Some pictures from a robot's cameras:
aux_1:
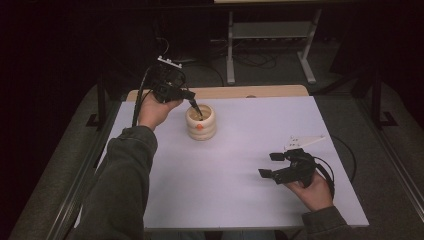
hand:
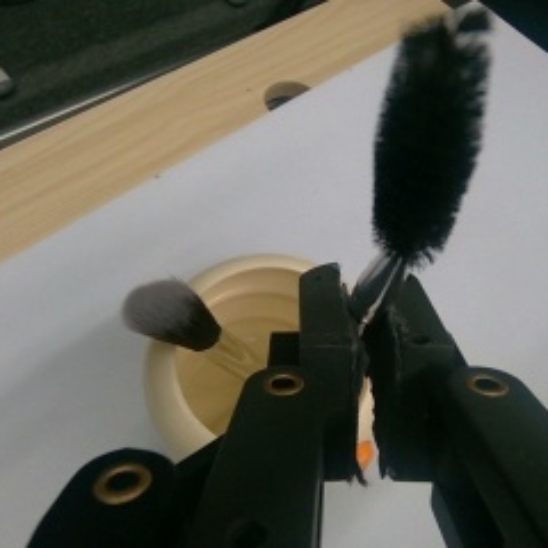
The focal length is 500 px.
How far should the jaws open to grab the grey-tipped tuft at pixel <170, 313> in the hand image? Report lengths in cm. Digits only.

2.2

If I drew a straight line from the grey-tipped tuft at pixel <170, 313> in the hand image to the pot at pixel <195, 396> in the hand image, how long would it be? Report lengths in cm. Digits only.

3.8

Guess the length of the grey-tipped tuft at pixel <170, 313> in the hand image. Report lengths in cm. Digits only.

3.4

